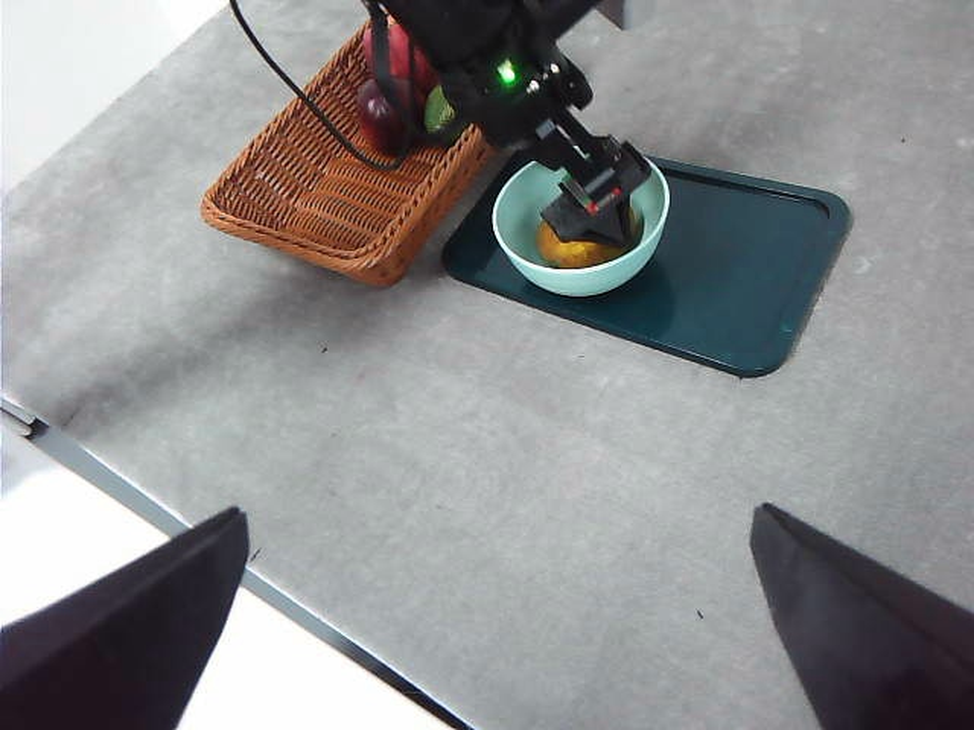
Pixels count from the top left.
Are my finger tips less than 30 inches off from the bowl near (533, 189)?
Yes.
